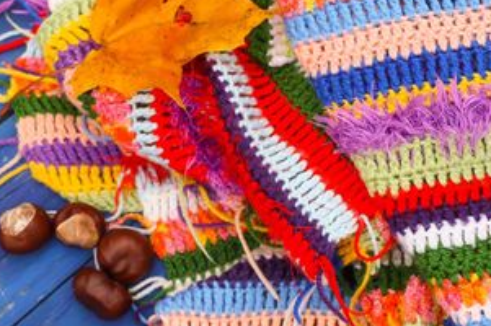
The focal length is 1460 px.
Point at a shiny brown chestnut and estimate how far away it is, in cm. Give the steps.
Position in the image: (100, 294)
Opposite edges: (74, 276), (126, 310)
Size in the image = √((126 − 74)² + (310 − 276)²) = 62 px
Real size ≈ 3.4 cm
Depth = focal length × real size ÷ size in the image = 1460 × 3.4 ÷ 62 = 80.1 cm
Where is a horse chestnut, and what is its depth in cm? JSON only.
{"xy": [25, 229], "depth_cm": 78.9}
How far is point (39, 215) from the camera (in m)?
0.794
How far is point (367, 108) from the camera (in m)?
0.723
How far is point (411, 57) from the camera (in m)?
0.720
